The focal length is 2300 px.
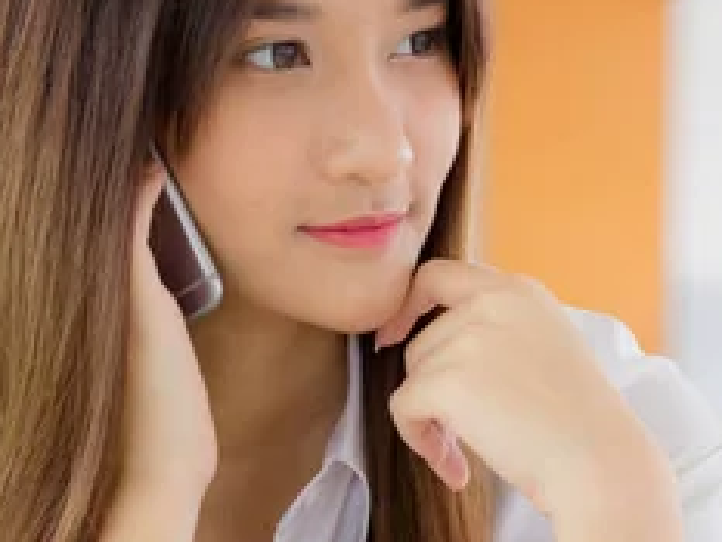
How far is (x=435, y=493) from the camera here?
5.05 ft

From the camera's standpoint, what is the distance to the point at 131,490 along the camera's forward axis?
55.2 inches

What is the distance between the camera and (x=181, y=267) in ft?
4.91

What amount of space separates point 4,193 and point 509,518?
1.36ft

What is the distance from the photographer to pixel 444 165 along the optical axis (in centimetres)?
149

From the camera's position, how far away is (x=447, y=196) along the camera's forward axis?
5.13ft

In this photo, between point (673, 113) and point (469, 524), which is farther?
point (673, 113)

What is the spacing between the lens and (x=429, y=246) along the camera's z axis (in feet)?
5.14

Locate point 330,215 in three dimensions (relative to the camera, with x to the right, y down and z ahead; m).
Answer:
(-0.02, -0.03, 1.43)

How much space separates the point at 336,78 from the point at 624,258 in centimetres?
823

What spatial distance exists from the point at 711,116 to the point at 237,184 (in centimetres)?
882

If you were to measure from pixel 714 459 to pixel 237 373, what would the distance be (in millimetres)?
335

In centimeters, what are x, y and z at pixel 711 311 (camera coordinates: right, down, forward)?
(155, 18, 1014)

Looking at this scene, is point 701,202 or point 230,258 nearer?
point 230,258

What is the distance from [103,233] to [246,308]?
0.21 meters

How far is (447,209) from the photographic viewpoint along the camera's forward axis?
156 centimetres

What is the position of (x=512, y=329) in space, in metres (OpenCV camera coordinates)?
(0.10, 0.04, 1.47)

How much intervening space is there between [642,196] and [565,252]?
40cm

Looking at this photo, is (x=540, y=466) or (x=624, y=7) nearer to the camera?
(x=540, y=466)

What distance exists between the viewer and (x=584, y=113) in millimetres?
9491

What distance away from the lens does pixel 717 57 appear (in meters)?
10.1
